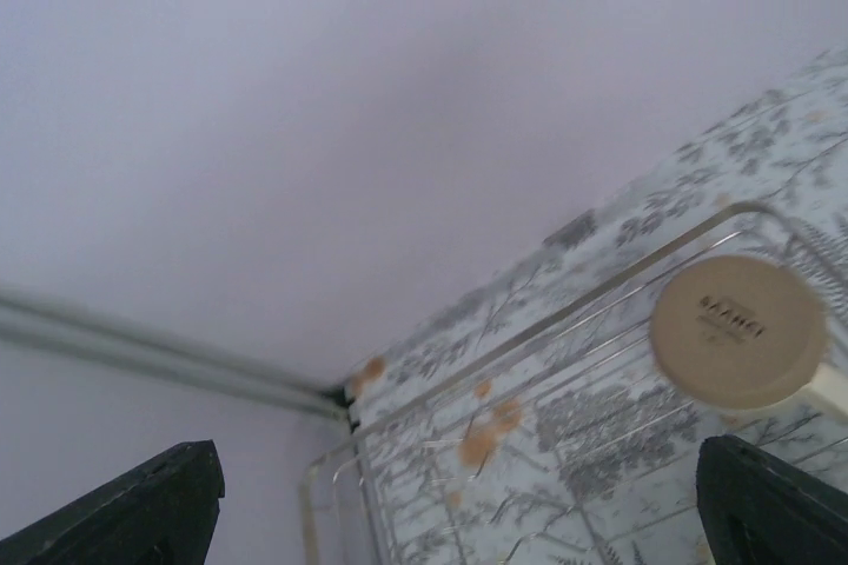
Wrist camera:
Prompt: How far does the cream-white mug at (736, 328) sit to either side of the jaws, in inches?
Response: 6 in to the right

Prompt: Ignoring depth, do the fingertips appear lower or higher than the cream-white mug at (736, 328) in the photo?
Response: lower

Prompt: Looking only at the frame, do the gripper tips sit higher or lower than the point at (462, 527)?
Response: higher

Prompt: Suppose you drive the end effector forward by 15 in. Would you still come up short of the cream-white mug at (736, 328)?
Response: nope

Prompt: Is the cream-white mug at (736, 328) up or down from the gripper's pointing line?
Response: down

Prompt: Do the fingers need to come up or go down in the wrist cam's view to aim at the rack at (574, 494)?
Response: down

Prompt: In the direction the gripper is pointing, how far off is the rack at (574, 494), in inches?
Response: 9 in

